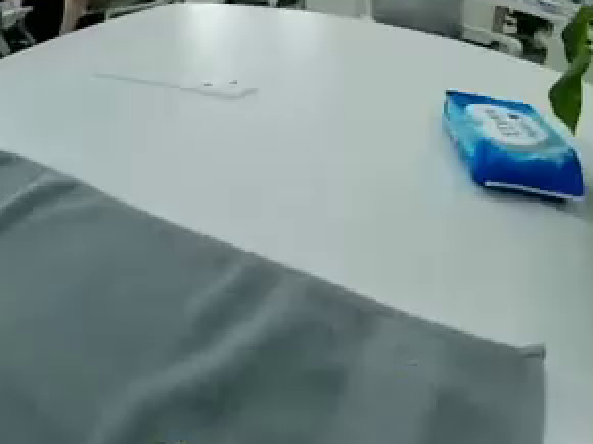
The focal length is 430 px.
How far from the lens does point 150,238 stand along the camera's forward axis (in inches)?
10.71

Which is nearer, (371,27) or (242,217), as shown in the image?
(242,217)

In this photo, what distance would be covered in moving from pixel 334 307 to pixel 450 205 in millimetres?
147

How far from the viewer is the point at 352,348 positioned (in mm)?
208

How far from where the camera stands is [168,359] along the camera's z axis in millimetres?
198

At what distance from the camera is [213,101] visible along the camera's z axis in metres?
0.474

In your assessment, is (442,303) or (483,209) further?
(483,209)

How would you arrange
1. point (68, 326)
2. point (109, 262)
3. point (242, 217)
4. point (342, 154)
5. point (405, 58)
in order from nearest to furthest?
point (68, 326) < point (109, 262) < point (242, 217) < point (342, 154) < point (405, 58)

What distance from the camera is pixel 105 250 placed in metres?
0.260

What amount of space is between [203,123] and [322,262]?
23.1 centimetres

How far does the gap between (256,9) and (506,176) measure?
91.8cm

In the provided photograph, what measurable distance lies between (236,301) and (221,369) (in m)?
0.045

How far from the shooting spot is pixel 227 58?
62.2 cm

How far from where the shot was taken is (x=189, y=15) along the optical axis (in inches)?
38.56

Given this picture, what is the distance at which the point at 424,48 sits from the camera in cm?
76.4

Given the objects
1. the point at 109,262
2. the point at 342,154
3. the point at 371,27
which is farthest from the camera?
the point at 371,27

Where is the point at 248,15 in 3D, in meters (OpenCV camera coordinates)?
(-0.115, -0.503, 0.959)

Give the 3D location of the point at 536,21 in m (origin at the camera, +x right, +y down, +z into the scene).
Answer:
(1.511, -1.298, 2.220)

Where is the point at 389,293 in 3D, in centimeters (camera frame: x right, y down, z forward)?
(5.3, 4.1, 24.1)

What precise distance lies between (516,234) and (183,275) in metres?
0.237

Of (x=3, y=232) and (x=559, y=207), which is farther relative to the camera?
(x=559, y=207)

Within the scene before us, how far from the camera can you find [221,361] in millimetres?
199

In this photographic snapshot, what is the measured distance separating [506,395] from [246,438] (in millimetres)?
127
